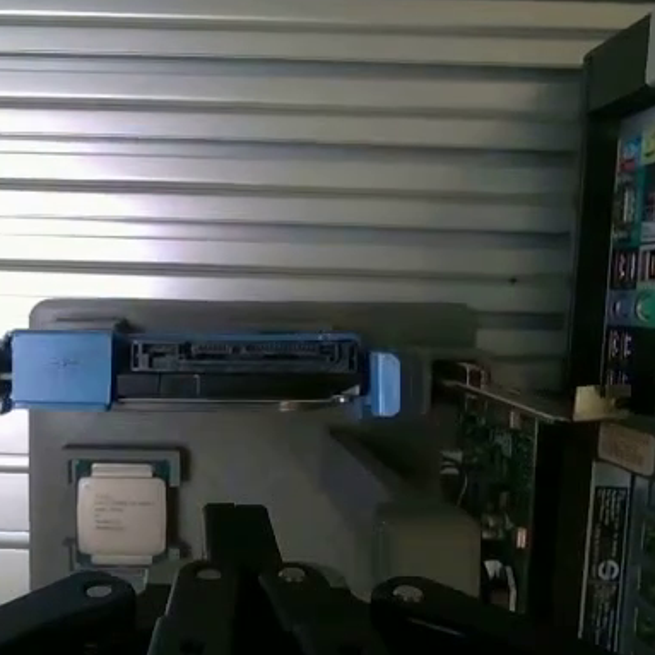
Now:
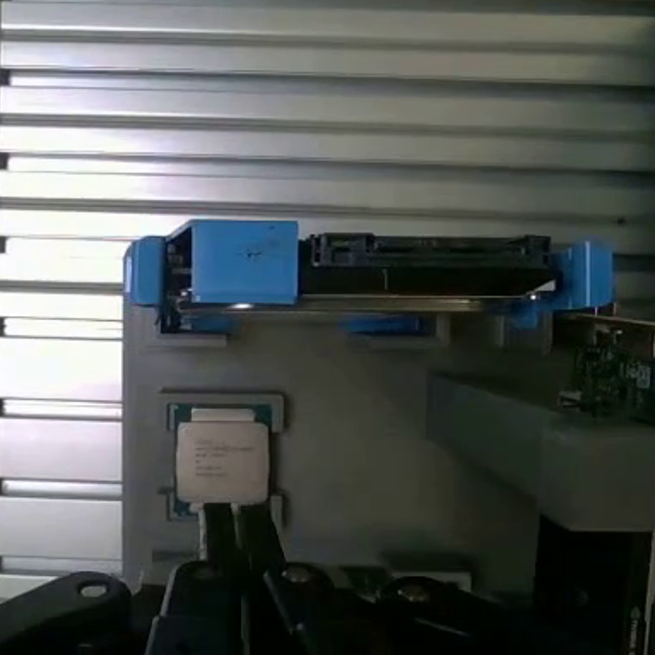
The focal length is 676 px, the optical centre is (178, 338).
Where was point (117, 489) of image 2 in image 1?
[24, 538]
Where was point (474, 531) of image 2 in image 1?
[369, 580]
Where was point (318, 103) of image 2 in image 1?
[218, 166]
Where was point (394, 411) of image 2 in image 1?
[290, 465]
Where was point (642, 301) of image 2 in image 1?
[530, 358]
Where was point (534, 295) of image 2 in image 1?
[342, 397]
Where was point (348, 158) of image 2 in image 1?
[246, 219]
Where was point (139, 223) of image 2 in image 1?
[44, 281]
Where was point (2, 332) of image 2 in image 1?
out of view
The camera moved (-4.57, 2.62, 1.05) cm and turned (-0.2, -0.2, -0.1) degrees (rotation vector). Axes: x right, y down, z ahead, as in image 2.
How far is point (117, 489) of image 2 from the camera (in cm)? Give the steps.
Same point in image 1: (24, 538)
Lens distortion: small
With the camera's turn undone = (24, 538) rotated by (0.2, 0.2, 0.1) degrees = (26, 535)
Disparity in x = 26 - 117 = -91 px
Pixels from centre = 26 - 178 = -152 px
Depth = (focal length · move right - pixels from centre · move ahead) / disparity = (676 · (-4.57) - (-152) · 1.05) / (-91) = (-3089.32 - (-159.6)) / (-91) = -2929.72 / (-91) = 32.2 cm
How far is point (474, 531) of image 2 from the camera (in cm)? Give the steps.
Same point in image 1: (369, 580)
Lens distortion: small
With the camera's turn undone = (369, 580) rotated by (0.2, 0.2, 0.1) degrees = (371, 578)
Disparity in x = 371 - 474 = -103 px
Pixels from centre = 371 - 178 = 193 px
Depth = (focal length · move right - pixels from centre · move ahead) / disparity = (676 · (-4.57) - 193 · 1.05) / (-103) = (-3089.32 - 202.65) / (-103) = -3291.97 / (-103) = 32.0 cm
